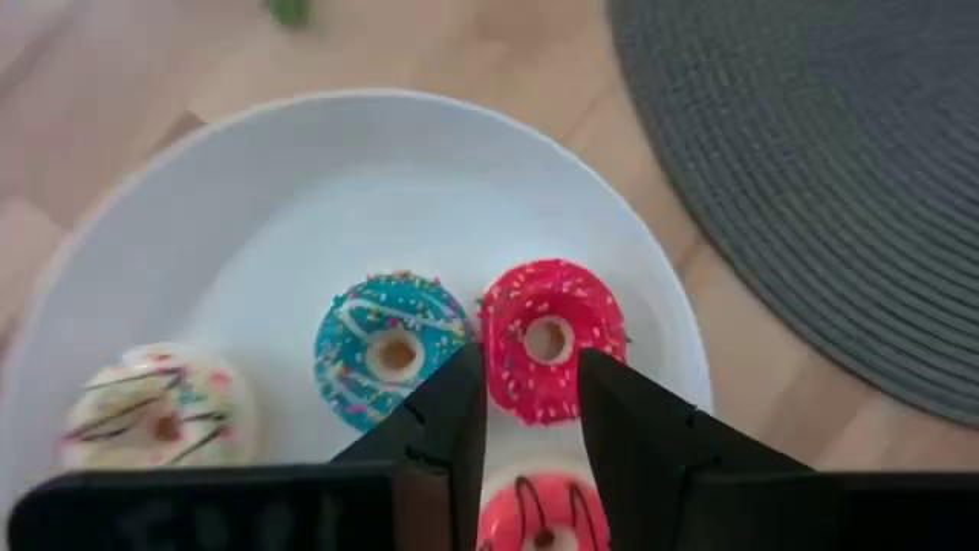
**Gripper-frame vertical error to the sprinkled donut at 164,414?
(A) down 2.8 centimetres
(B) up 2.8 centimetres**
A

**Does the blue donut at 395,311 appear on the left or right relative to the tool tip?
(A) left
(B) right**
A

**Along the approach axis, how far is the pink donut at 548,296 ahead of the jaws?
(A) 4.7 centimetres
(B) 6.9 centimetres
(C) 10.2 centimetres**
A

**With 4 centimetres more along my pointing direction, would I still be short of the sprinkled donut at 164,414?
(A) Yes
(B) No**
B

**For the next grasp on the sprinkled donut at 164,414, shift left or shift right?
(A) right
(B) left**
B

